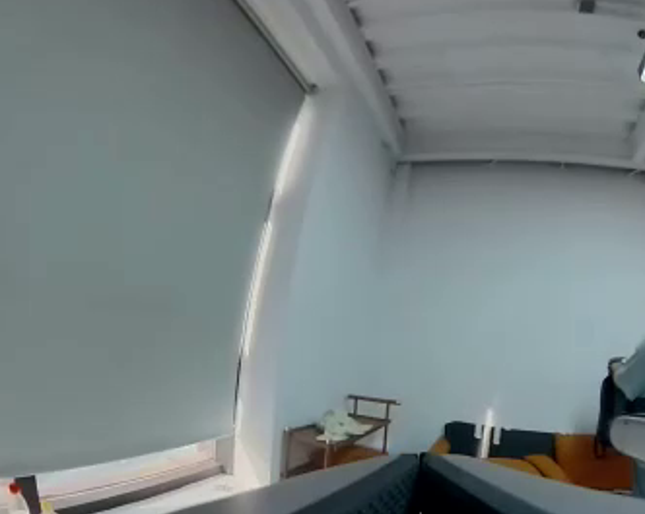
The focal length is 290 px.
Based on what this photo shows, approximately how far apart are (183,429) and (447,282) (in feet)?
6.62

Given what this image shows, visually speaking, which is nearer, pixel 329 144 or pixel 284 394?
pixel 284 394

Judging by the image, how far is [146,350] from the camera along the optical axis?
1133mm

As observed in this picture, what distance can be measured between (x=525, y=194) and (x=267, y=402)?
8.036ft

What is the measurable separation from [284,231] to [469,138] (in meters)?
1.82

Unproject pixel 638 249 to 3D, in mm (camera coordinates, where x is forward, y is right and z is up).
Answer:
(1484, 2401, 191)

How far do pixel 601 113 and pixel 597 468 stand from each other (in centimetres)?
263.3

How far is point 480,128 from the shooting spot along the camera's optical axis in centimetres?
224.7

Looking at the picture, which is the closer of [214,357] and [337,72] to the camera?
[214,357]

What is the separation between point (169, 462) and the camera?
4.278ft

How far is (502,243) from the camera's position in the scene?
6.860 feet

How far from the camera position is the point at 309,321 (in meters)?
1.64

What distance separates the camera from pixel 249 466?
1.34 m

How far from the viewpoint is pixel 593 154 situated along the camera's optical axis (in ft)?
5.71

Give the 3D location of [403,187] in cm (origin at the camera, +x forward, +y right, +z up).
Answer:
(267.5, 71.1, 66.2)

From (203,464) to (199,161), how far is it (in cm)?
147.7

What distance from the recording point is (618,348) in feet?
4.49

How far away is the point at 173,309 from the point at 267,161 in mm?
912

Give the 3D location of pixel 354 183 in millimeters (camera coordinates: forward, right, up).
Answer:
(2061, 205, 510)

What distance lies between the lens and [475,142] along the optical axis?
2.29m
